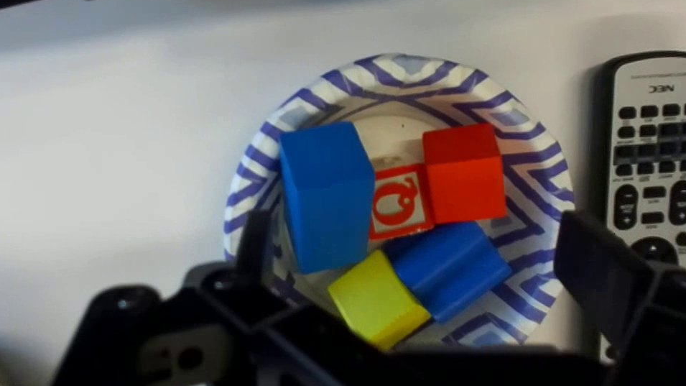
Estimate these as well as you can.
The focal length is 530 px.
distance from camera to the spot at (169, 116)	237 millimeters
the red block located at (464, 178)–the patterned bowl located at (413, 69) distance	53 millimeters
range to the lettered block located at (399, 200)	243 millimeters
